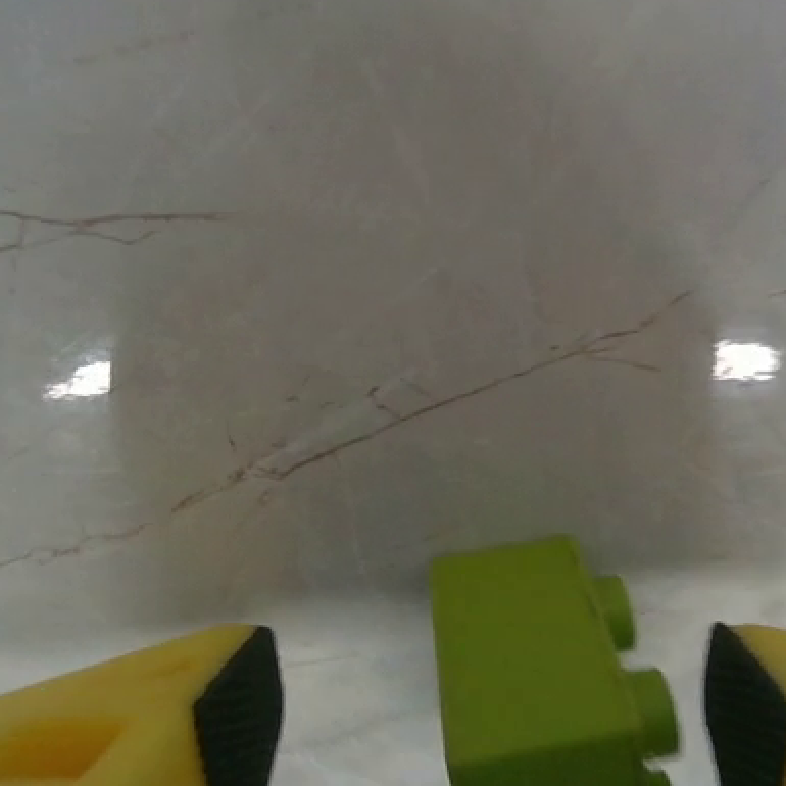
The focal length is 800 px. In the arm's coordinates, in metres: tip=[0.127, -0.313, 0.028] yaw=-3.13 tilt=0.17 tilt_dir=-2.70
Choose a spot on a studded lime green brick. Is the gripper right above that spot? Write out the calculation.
Studded lime green brick: pixel (550, 729)
Spot straight below the gripper: (493, 667)
Gap right in the picture ≈ 0.002 m
Gap up in the picture ≈ 0.006 m, ignoring height (the point only appears below the landing spot because of the viewpoint)
Picture right, in the arm's axes = (cos(yaw), sin(yaw)) = (cos(-3.13), sin(-3.13)) = (-1.000, -0.012)
Picture up, in the arm's axes = (-sin(yaw), cos(yaw)) = (0.012, -1.000)
Move = gap right * picture right + gap up * picture up = 0.002 * (-1.000, -0.012) + 0.006 * (0.012, -1.000) = (-0.002, -0.006) m
New position = tip + move = (0.127, -0.313) + (-0.002, -0.006) = (0.125, -0.319) m
Distance to move = sqrt((-0.002)^2 + (-0.006)^2) = 0.006 m
Lined up (within 0.02 m)? 0.006 < 0.02, so yes
